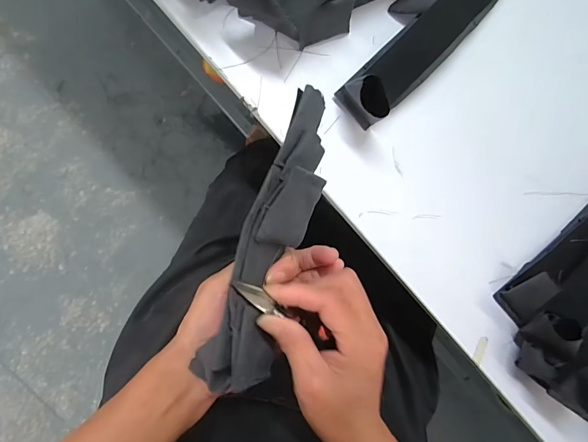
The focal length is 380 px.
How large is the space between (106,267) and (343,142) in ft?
3.121

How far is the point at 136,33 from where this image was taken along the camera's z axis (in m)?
1.021

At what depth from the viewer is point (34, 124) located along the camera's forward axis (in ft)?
3.459

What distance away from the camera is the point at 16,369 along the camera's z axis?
1069 mm

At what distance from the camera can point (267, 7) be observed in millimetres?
293

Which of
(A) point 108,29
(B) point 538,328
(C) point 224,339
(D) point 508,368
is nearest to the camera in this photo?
(C) point 224,339

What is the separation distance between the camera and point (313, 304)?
228 mm

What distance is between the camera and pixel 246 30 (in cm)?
34.9

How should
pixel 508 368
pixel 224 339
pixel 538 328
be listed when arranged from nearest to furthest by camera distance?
pixel 224 339, pixel 538 328, pixel 508 368

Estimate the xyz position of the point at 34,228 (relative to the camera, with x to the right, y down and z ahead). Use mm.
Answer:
(-726, 22, 1066)

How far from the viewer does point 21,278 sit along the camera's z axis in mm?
1056

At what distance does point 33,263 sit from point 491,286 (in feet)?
3.782

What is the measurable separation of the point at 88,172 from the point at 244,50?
2.970 ft

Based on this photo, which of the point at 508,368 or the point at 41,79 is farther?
the point at 41,79

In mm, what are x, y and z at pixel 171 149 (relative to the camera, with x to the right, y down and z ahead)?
(-353, -204, 1095)

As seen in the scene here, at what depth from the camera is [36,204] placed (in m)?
1.067

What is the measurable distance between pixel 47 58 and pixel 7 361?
2.807ft

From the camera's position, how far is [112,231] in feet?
3.548

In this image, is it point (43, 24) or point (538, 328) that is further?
point (43, 24)

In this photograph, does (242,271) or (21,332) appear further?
(21,332)

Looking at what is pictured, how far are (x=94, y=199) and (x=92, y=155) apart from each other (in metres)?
0.123

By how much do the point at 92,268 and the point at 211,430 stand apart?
92.8cm

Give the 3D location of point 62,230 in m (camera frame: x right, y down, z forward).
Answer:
(-0.654, 0.027, 1.074)
